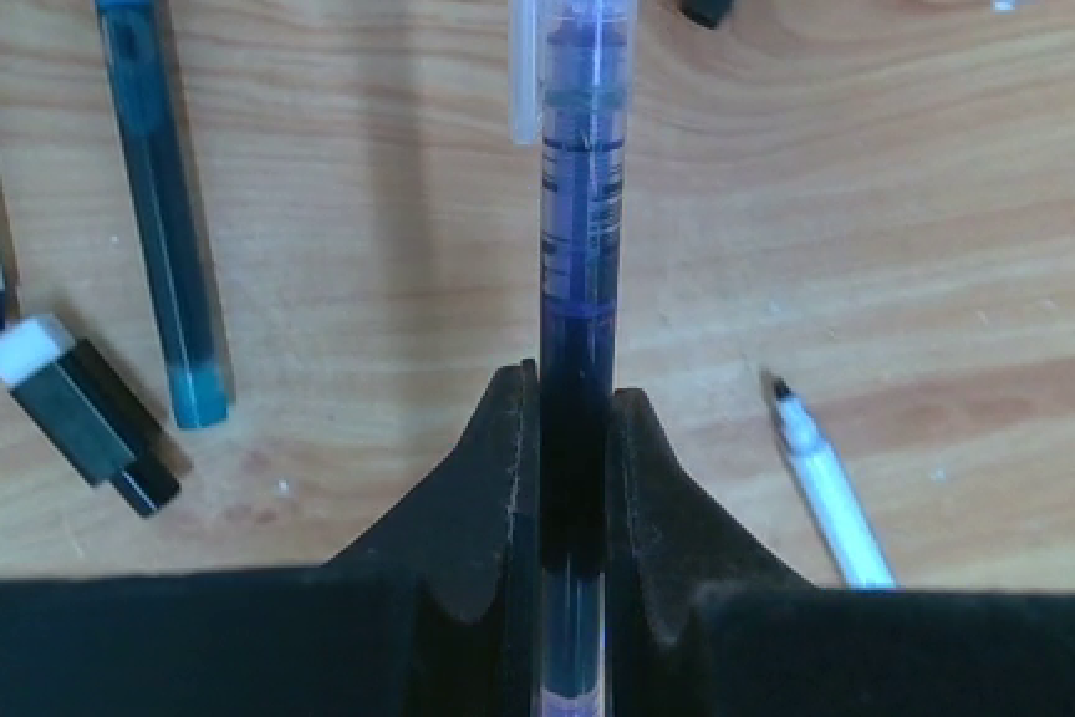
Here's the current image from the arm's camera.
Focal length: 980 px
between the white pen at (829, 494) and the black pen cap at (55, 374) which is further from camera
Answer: the white pen
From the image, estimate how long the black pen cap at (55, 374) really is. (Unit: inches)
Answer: approximately 1.6 inches
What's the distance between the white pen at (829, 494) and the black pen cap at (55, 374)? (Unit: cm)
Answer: approximately 15.1 centimeters
